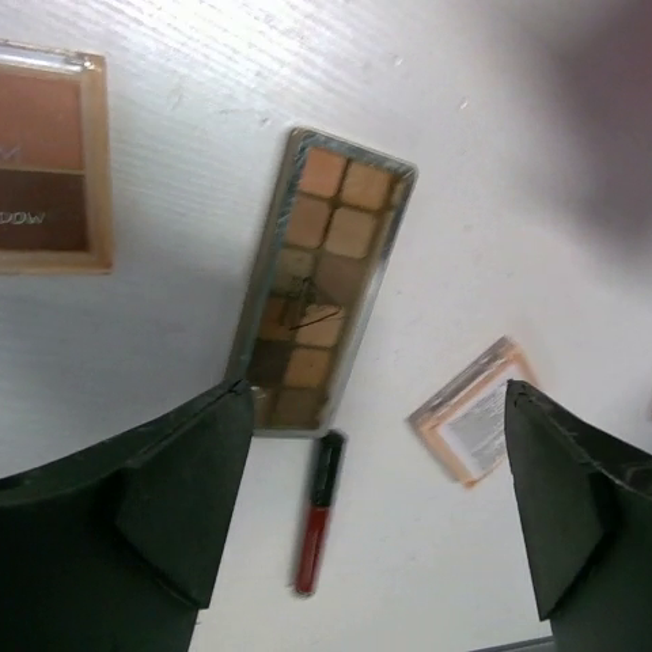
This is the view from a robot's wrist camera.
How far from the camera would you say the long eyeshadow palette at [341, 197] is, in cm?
20.9
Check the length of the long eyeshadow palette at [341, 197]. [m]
0.129
